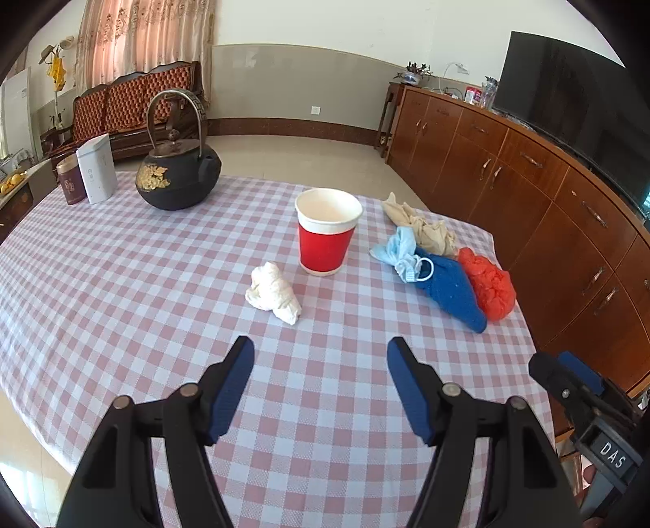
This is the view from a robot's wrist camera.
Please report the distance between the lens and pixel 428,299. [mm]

275 mm.

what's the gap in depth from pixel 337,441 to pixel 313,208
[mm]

92 mm.

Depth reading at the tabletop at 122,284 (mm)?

228 mm.

